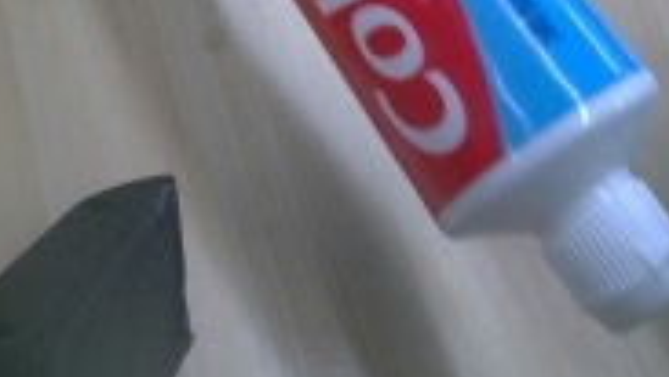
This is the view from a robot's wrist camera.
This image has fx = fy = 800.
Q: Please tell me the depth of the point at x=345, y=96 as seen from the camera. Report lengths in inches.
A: 7 inches or so.
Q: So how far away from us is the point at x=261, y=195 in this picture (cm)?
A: The point at x=261, y=195 sits about 17 centimeters away.
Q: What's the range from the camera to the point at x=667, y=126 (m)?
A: 0.20 meters from the camera.
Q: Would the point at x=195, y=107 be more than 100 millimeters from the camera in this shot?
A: yes
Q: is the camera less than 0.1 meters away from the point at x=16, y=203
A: no
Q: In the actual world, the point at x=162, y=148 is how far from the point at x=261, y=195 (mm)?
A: approx 23 millimeters
